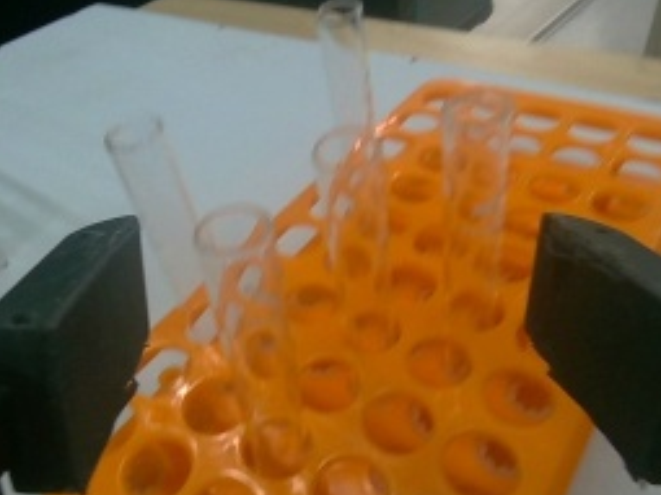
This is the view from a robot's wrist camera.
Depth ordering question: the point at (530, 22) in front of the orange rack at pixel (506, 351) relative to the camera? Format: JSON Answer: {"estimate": false}
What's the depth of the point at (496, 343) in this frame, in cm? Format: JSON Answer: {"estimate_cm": 16.2}
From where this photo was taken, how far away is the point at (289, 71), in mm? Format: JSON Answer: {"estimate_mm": 427}
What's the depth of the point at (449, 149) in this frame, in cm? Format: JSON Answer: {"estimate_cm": 13.1}
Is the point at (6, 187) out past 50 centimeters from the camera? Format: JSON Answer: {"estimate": false}
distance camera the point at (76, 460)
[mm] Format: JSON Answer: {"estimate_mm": 71}
